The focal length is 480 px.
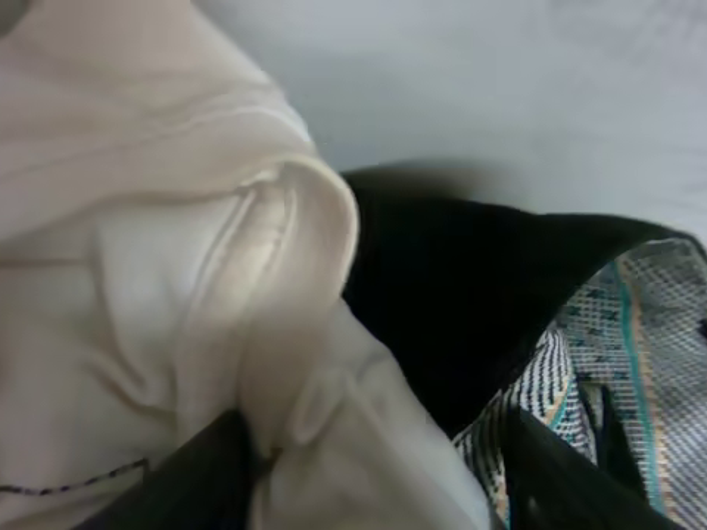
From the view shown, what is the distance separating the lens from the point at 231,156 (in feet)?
0.328

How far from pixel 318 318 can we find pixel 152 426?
0.128 ft

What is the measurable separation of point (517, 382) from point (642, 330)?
0.038 meters

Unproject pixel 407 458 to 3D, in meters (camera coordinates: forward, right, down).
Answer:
(0.079, 0.009, 0.032)

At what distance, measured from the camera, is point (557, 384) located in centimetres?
9.4

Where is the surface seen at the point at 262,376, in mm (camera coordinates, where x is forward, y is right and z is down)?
(94, -17, 22)

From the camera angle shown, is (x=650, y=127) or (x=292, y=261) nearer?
(x=292, y=261)

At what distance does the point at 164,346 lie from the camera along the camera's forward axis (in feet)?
0.312

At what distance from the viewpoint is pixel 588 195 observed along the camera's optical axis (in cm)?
14.1

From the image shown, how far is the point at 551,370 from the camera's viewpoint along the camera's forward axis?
0.094m

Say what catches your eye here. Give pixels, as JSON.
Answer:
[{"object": "T-shirt", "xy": [84, 295]}]

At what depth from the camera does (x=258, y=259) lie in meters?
0.096

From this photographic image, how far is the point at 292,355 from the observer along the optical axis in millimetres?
93

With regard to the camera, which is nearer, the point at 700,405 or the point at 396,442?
the point at 396,442

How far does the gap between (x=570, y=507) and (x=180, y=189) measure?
0.290 feet

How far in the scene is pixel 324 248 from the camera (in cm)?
9.7
